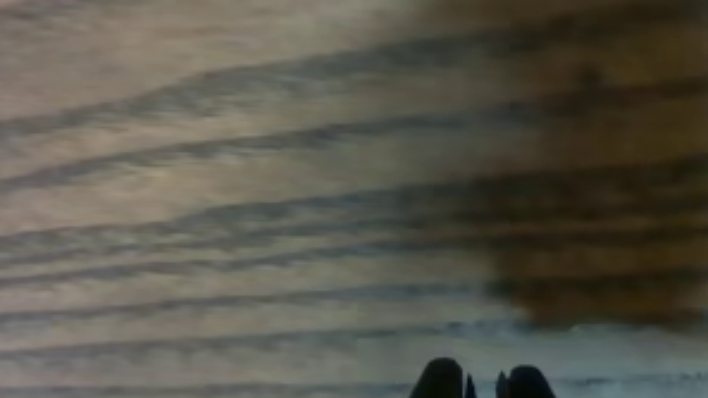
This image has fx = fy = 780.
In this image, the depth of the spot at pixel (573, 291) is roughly 10.9 centimeters.
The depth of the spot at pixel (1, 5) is 13.6 centimeters.
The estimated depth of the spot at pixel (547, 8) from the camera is 10.2 centimeters.
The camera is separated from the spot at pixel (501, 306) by 11.4 centimeters.
